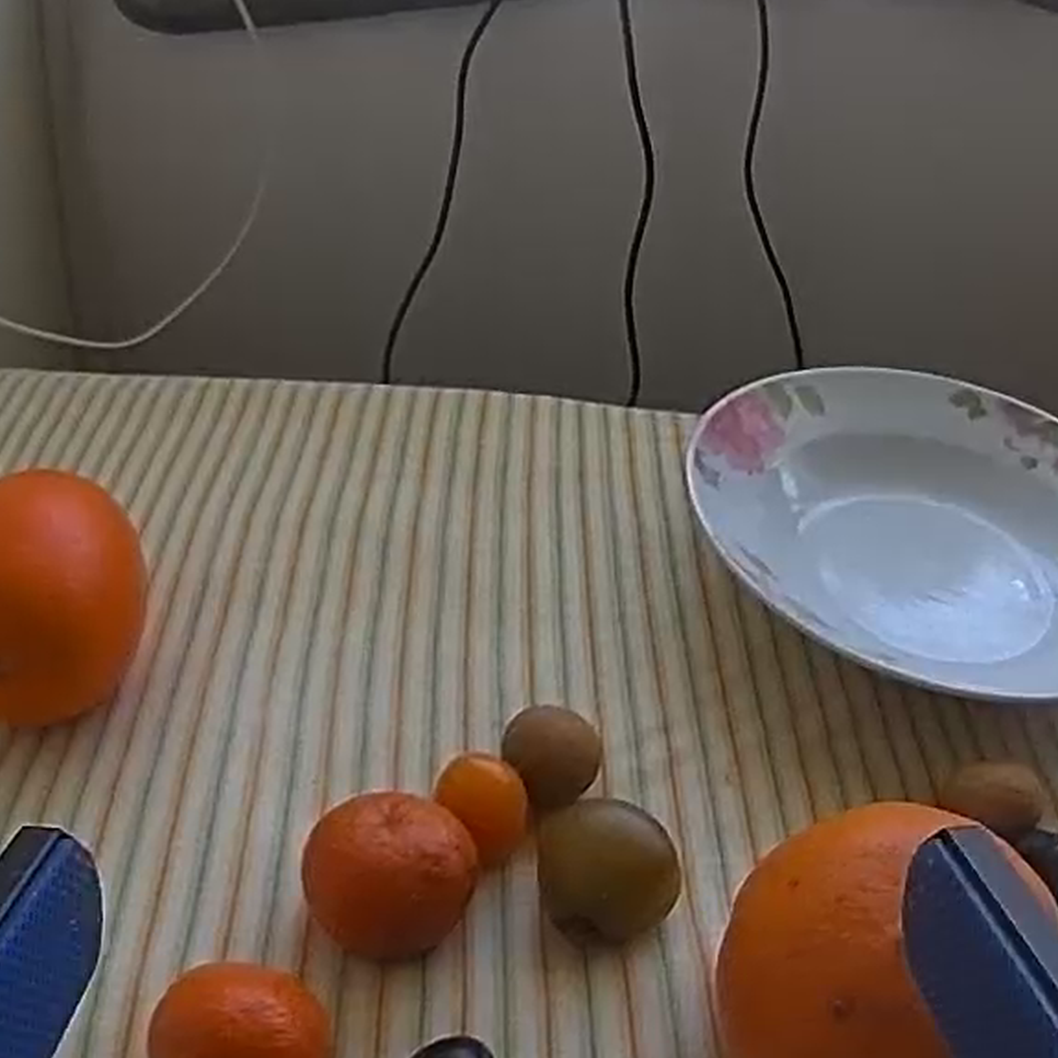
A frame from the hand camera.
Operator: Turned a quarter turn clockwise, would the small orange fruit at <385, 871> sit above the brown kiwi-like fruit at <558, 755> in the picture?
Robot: Yes.
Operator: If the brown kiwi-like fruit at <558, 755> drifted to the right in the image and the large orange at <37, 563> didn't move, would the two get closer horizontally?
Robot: No.
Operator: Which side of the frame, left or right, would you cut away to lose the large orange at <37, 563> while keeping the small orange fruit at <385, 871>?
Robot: Left.
